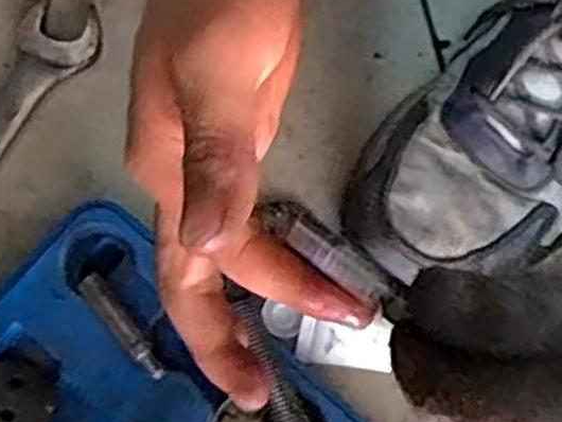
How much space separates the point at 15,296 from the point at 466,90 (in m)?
0.221

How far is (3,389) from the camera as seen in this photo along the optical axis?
14.56 inches

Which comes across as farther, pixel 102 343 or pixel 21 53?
pixel 21 53

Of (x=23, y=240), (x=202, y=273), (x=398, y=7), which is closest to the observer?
(x=202, y=273)

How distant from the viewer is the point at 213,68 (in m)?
0.233

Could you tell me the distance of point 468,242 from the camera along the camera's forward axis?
0.383 m

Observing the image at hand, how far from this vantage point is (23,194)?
416mm

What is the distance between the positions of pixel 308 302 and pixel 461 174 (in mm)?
149

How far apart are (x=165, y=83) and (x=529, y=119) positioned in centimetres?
19.6

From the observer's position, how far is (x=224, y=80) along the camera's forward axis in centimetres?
23.3

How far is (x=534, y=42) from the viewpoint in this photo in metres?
0.372

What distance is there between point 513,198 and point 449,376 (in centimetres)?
17.0

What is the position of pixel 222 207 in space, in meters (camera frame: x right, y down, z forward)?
(-0.016, -0.001, 0.224)

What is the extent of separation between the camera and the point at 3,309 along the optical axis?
0.377 meters

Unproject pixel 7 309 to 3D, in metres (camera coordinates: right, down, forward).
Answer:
(-0.123, 0.044, 0.377)

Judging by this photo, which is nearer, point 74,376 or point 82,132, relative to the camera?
point 74,376

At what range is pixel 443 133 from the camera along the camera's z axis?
1.266 ft

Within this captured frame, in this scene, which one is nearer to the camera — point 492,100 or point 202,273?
point 202,273

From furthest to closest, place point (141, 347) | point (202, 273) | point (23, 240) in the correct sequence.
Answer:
point (23, 240) → point (141, 347) → point (202, 273)

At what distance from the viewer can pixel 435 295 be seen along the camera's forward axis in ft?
0.818

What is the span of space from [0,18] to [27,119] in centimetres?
5.9

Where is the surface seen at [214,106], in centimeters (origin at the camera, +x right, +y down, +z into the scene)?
(-1.8, -2.8, 23.1)
